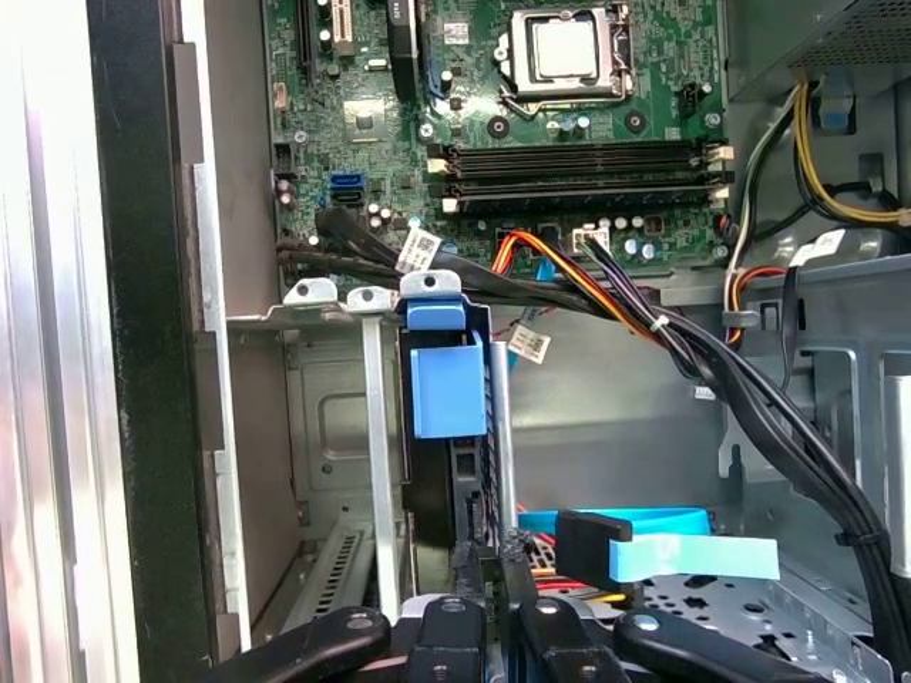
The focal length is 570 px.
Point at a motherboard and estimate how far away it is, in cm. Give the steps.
Position in the image: (470, 121)
Endpoints: (272, 136), (723, 136)
Span in pixels = 723 - 272 = 451 px
Physical span ≈ 24.4 cm
Depth = focal length * physical span / span in pixels = 570 * 24.4 / 451 = 30.8 cm
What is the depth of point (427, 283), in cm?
16.2
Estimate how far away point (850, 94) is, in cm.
31.9
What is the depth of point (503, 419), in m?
0.172
